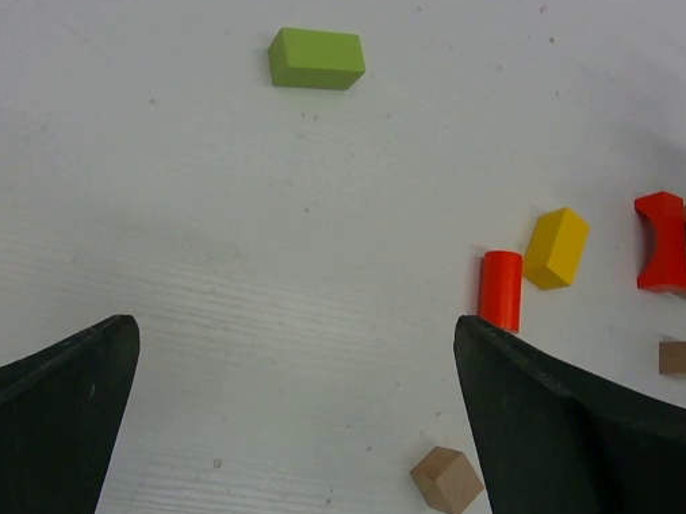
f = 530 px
[request] If you stretched a string from the spot at (501, 405) straight to the spot at (23, 279), how long would it be? No need to be exact.
[reply] 21 cm
[request] What depth would a depth sensor at the camera report for the spot at (23, 279)? No need to be exact.
[reply] 23 cm
[request] Is the spot at (501, 405) farther from the camera than the spot at (627, 295), or is it the other way around?
[reply] the spot at (627, 295)
[request] How far back from the spot at (117, 57) is the spot at (606, 8) along the optical axis? No need to be exact.
[reply] 20 cm
[request] Camera distance of the spot at (529, 333)? No need to be exact.
[reply] 36 cm
